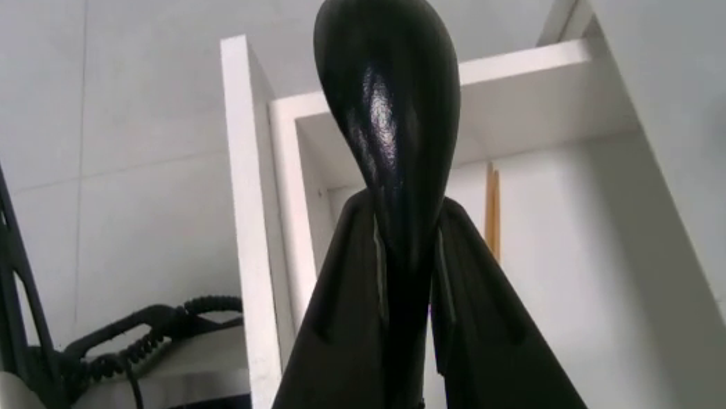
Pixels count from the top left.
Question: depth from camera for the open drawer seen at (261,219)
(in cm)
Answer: About 25.9 centimeters from the camera.

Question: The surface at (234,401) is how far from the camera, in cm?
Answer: I'd estimate 54.9 centimeters.

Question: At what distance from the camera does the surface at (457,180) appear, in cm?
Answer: Approximately 42.7 centimeters.

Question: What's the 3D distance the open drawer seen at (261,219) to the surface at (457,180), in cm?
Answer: Just about 22.6 centimeters.

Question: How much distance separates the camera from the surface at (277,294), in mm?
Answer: Roughly 249 millimeters.

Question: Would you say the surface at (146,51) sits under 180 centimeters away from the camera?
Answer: yes

